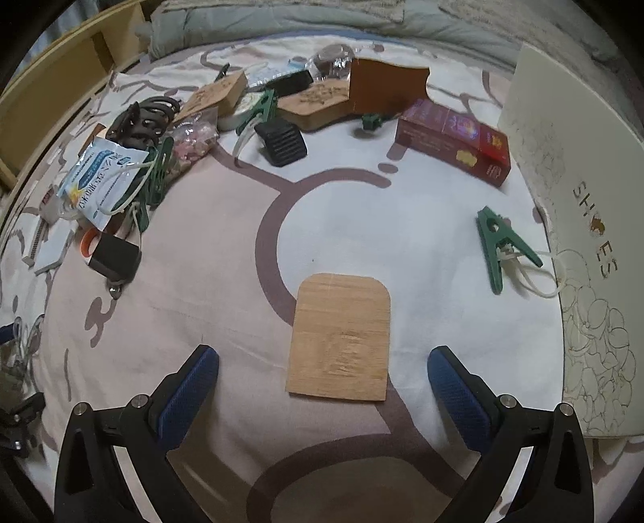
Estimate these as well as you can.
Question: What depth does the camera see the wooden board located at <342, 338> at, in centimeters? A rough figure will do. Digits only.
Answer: 9

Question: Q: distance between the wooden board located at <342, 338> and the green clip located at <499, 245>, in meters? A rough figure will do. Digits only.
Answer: 0.10

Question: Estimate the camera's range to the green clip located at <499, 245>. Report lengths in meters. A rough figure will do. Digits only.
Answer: 0.11

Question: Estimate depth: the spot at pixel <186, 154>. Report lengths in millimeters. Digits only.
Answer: 138

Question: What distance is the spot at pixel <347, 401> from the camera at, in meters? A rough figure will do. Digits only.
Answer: 0.09

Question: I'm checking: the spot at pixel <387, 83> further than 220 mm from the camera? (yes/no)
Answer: No

